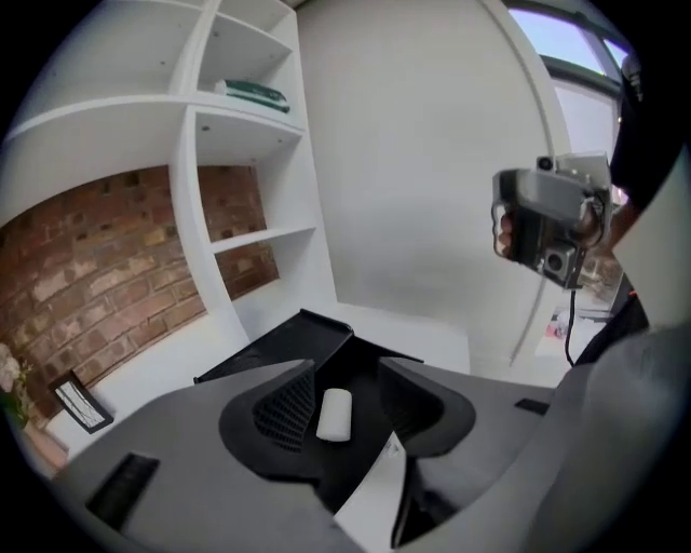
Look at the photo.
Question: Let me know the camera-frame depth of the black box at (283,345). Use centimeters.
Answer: 26.8

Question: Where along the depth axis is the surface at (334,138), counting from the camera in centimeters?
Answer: 60.5

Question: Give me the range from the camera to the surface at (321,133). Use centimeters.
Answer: 61.7

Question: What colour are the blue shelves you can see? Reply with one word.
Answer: White

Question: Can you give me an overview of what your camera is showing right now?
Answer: My gripper's two dark-padded fingers are in the foreground, with a small white cylindrical object visible between them and a black tray-like surface behind. Beyond that are built-in shelves against a wall, with a framed item and some flowers off to the left. On the right, a person's hand is holding a grey handheld device near a window.

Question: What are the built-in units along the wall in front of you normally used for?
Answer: Storing and displaying things

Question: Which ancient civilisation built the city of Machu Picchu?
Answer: Machu Picchu was built by the Inca in the 15th century.

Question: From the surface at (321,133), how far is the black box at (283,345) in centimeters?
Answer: 87.1

